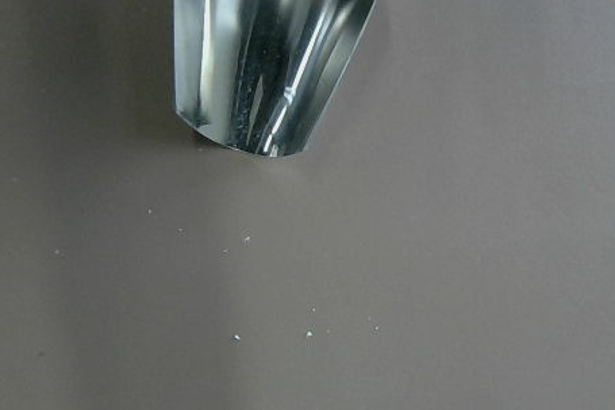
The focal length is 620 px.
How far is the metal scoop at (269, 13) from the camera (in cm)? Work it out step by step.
Physical size ≈ 9.2 cm
Edge pixels: (175, 13), (368, 13)
Apparent size = 368 - 175 = 193 px
Depth = focal length × physical size / apparent size = 620 × 9.2 / 193 = 29.6 cm
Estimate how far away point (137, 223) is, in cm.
33.8
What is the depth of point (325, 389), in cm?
35.4
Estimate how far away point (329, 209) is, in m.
0.343
